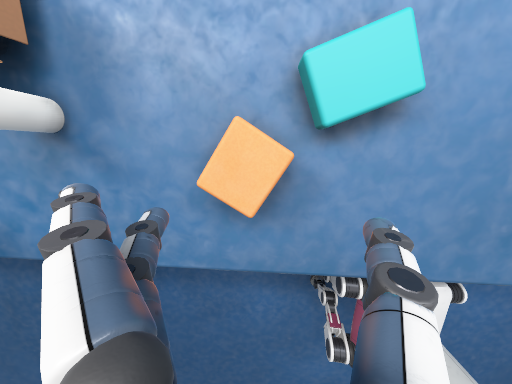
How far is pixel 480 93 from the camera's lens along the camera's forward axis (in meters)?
0.374

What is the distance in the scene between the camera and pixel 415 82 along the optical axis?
0.319m

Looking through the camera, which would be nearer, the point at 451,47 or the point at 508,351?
the point at 451,47

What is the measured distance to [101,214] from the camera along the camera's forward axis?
0.084m

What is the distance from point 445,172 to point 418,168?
0.058 m

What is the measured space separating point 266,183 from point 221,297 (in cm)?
131.5

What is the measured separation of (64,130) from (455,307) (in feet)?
7.306

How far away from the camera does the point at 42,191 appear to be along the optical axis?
1.445ft

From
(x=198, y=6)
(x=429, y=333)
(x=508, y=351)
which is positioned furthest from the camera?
(x=508, y=351)

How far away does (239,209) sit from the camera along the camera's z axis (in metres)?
0.345

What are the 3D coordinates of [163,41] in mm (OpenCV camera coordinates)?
(-175, -285, 366)

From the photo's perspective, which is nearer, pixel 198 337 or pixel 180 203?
pixel 180 203

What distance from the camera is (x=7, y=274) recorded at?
4.493 feet

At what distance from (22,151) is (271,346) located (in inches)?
68.75

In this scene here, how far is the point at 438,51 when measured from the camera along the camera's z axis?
1.179ft

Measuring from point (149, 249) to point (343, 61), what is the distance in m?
0.379

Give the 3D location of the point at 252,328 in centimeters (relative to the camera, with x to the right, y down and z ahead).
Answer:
(-2.6, 100.7, 142.7)

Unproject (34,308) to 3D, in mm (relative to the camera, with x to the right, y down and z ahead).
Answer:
(-1641, 863, 1432)

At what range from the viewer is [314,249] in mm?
458

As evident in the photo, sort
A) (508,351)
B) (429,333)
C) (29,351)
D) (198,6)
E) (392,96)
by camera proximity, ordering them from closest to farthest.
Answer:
(429,333), (392,96), (198,6), (508,351), (29,351)

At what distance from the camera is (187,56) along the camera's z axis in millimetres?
371

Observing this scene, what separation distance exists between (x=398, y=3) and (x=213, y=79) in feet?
1.174

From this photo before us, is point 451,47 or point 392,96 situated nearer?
point 392,96
